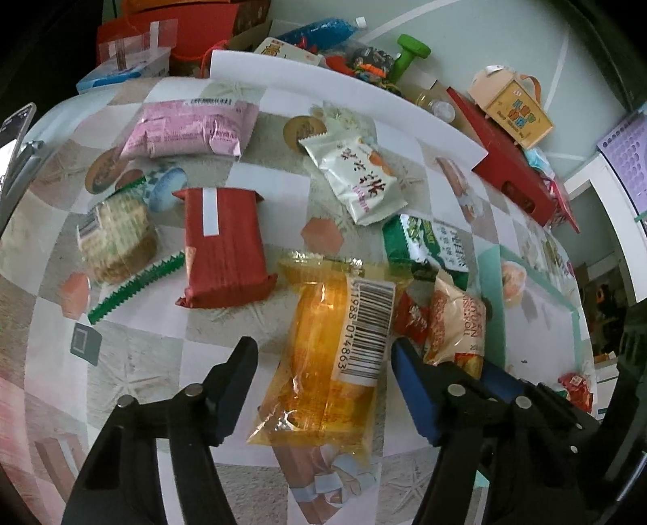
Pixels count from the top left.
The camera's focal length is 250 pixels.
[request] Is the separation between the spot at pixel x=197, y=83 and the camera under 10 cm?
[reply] No.
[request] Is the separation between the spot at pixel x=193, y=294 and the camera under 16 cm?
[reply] Yes.
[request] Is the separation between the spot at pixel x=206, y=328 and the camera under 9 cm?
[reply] No.
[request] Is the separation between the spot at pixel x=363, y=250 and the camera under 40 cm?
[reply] Yes.
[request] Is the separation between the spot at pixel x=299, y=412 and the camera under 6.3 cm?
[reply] No.
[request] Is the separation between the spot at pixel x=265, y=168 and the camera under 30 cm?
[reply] Yes.
